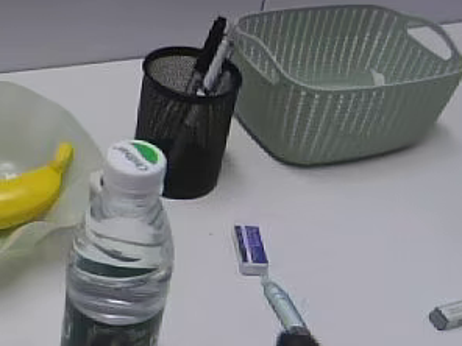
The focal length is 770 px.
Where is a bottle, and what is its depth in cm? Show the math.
Pixel: (119, 275)
Opposite edges: (72, 246), (173, 268)
Size in pixels = sqrt((173 - 72)^2 + (268 - 246)^2) = 103 px
Actual size ≈ 5.6 cm
Distance from the camera = focal length * actual size / size in pixels = 770 * 5.6 / 103 = 41.9 cm
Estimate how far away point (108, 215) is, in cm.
40.1
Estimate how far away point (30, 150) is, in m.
0.636
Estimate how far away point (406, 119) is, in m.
0.717
